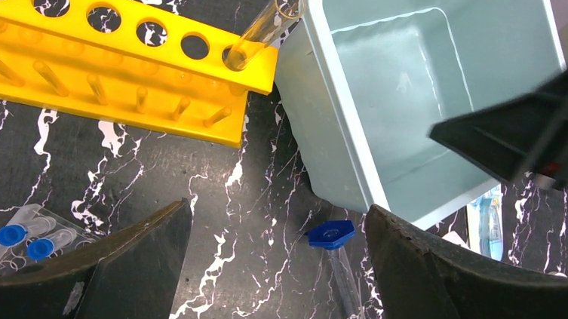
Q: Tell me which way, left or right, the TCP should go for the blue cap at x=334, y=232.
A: Right, judging by the image.
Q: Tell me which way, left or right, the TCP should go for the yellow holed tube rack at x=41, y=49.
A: Left, judging by the image.
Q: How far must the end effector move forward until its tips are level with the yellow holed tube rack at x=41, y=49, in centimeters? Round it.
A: The yellow holed tube rack at x=41, y=49 is 17 cm ahead.
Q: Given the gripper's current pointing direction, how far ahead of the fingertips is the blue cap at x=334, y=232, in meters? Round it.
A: 0.09 m from the fingertips.
